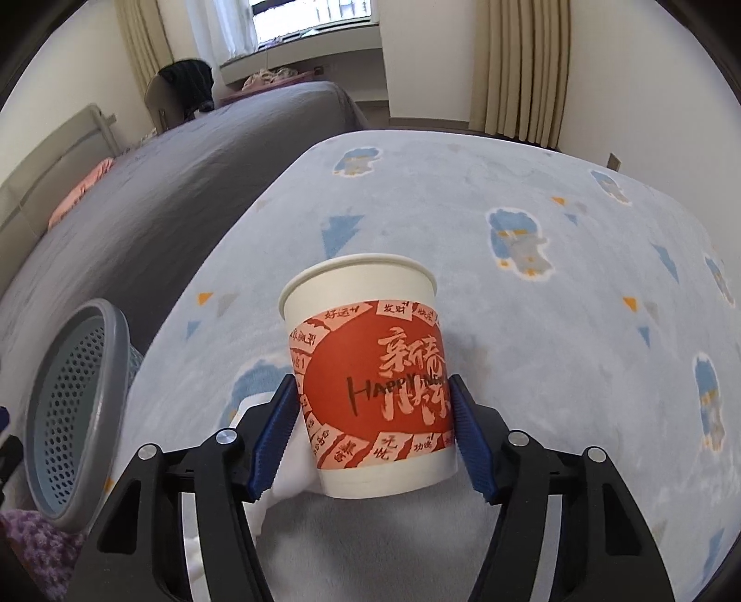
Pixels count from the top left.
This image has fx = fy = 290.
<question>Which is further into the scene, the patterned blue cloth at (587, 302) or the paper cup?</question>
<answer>the patterned blue cloth</answer>
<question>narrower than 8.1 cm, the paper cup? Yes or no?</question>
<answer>yes</answer>
